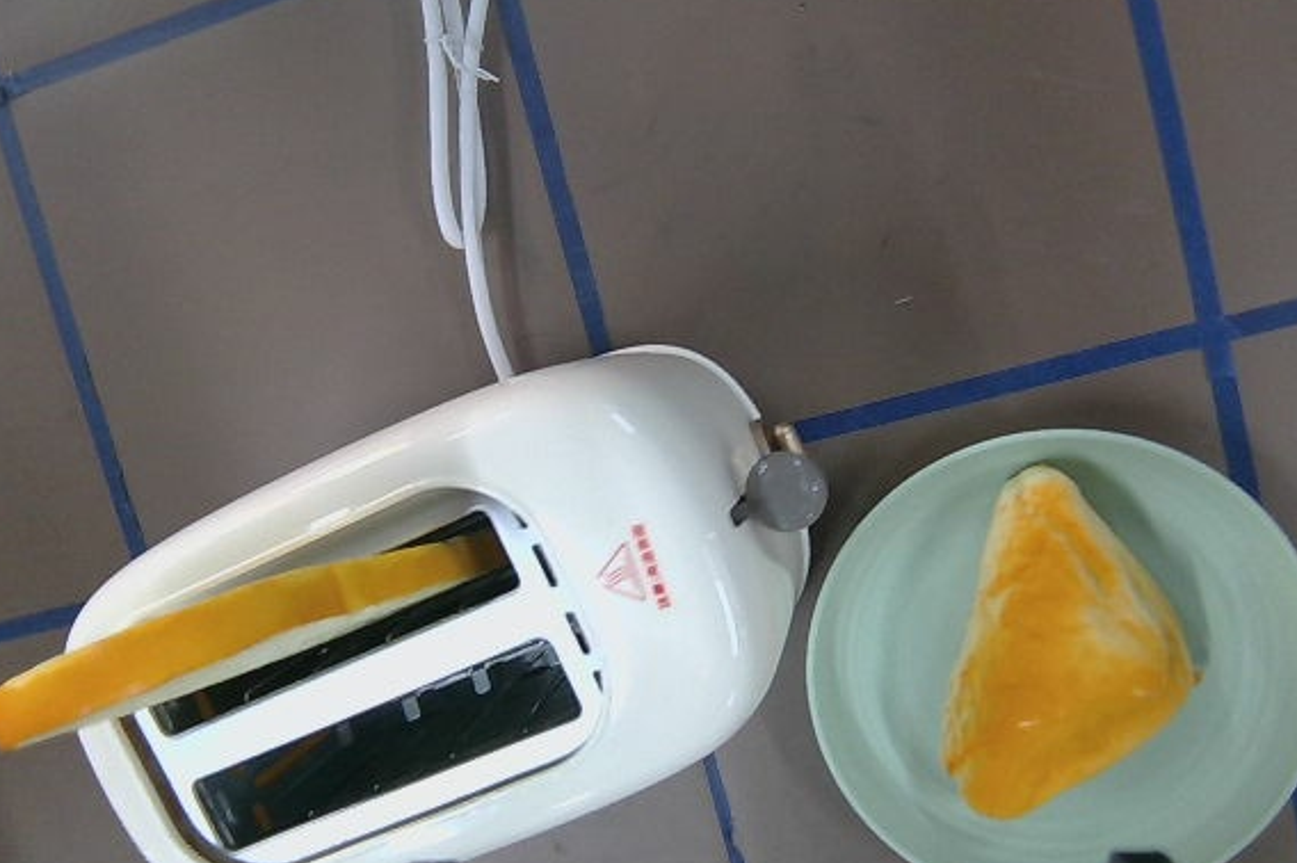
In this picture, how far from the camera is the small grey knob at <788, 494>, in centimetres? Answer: Depth: 31.2 cm.
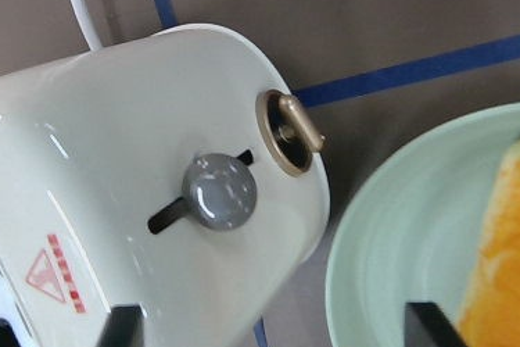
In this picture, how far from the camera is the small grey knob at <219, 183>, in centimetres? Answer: Depth: 19.2 cm.
